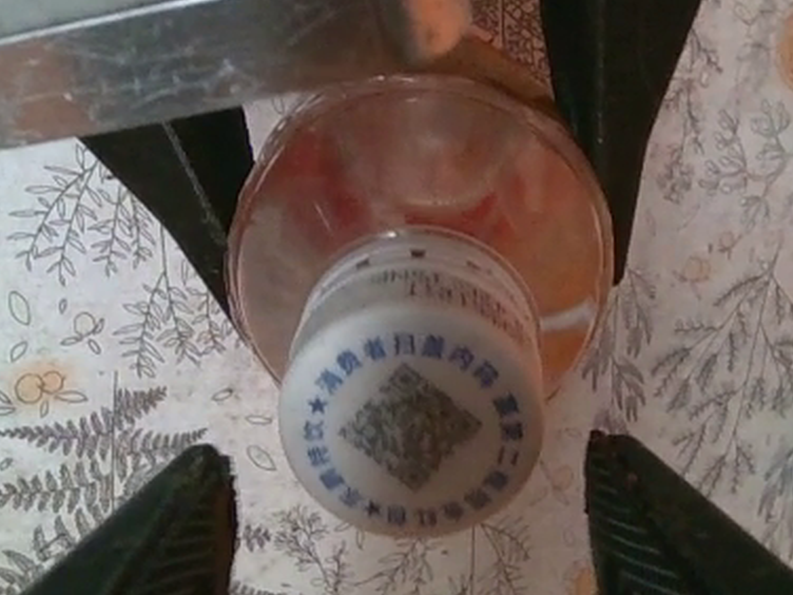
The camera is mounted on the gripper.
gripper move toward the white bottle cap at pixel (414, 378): 0 mm to the right, then 17 mm up, then 3 mm back
